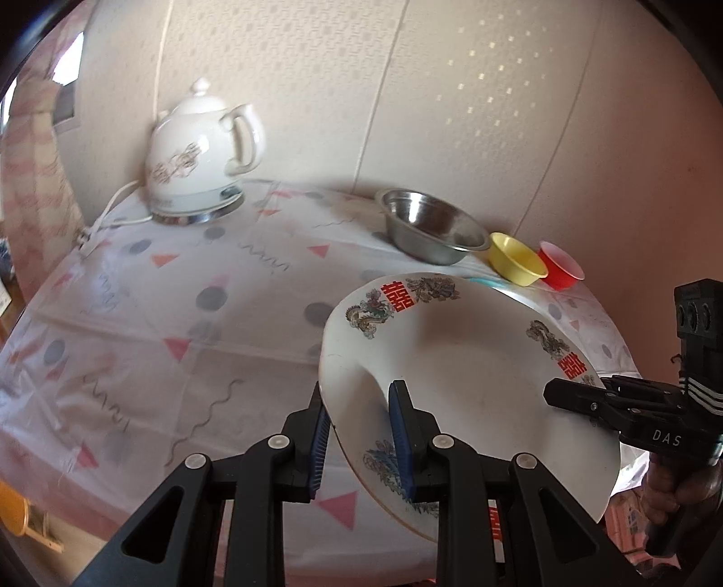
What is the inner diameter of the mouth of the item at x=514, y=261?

approx. 10.4 centimeters

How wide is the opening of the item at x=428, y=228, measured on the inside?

approx. 15.6 centimeters

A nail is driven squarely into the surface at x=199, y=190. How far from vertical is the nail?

approx. 88 deg

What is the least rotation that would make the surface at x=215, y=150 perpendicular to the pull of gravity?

approx. 77 deg

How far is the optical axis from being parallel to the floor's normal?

approx. 50 deg

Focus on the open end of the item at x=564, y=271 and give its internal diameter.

approx. 10.2 centimeters

